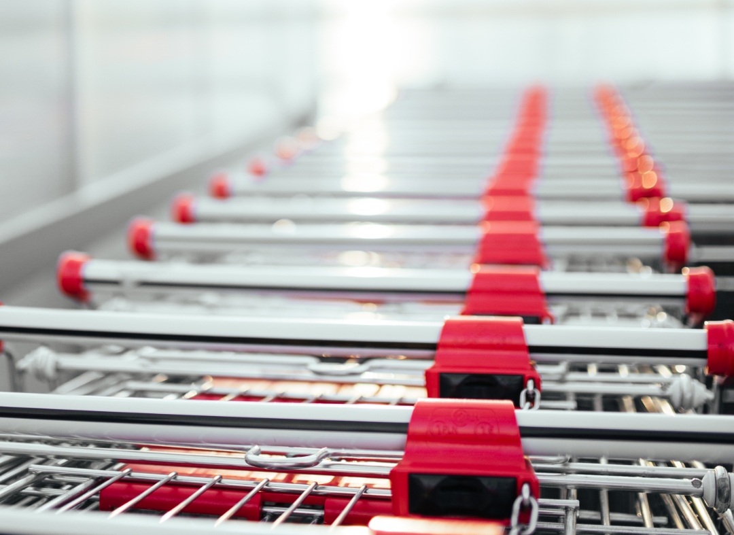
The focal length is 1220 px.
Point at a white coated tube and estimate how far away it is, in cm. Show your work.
Location: (368, 277)
Endpoints: (85, 272), (685, 285)
Span in pixels = sqrt((685 - 85)^2 + (285 - 272)^2) = 600 px
Actual span: about 48.4 cm
Distance from the camera = focal length * actual span / span in pixels = 1220 * 48.4 / 600 = 98.4 cm
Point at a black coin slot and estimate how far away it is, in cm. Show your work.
Location: (461, 496)
Endpoints: (408, 494), (516, 497)
Span in pixels = sqrt((516 - 408)^2 + (497 - 494)^2) = 108 px
Actual span: about 6.0 cm
Distance from the camera = focal length * actual span / span in pixels = 1220 * 6.0 / 108 = 67.8 cm
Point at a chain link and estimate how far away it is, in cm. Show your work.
Location: (524, 504)
Endpoints: (520, 534), (528, 485)
Span in pixels = sqrt((528 - 520)^2 + (534 - 485)^2) = 50 px
Actual span: about 2.8 cm
Distance from the camera = focal length * actual span / span in pixels = 1220 * 2.8 / 50 = 68.3 cm
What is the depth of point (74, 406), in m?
0.742
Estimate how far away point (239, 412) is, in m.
0.721
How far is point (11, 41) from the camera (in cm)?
131.4
